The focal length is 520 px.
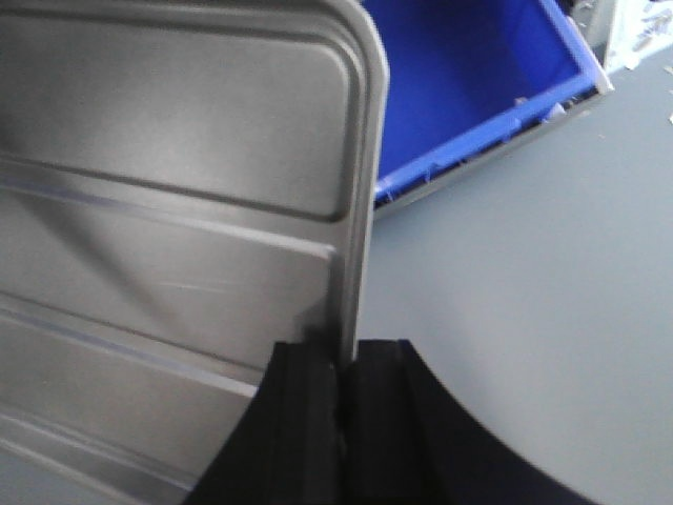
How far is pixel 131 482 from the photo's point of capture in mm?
183

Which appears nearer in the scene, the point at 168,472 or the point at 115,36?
the point at 115,36

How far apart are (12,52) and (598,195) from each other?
97.1 centimetres

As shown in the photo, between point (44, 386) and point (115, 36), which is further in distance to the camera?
point (44, 386)

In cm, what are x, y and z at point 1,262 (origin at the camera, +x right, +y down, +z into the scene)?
(-10.4, 0.8, 16.3)

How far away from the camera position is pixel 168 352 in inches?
5.99

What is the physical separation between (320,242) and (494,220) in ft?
2.865

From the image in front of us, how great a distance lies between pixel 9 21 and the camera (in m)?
0.130

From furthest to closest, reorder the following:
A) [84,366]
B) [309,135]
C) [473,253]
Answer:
[473,253] → [84,366] → [309,135]

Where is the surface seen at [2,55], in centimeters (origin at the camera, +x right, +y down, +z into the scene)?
(-8.7, -4.7, 13.6)

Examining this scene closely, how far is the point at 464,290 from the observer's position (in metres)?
0.952

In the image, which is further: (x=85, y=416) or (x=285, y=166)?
(x=85, y=416)

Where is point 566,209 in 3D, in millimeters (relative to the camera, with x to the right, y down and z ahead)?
(412, -47, 936)

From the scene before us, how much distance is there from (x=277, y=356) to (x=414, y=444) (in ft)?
0.111

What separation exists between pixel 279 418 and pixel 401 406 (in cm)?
2.2

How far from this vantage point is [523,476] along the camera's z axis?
68 millimetres

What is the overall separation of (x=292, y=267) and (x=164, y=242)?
0.037 metres

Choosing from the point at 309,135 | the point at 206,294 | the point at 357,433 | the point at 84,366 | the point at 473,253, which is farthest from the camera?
the point at 473,253

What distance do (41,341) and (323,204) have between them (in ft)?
0.387

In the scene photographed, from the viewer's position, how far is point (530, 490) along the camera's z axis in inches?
2.57

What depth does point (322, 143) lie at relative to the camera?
0.370 feet

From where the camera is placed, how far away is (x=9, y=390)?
0.189 m

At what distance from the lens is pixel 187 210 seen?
0.435ft
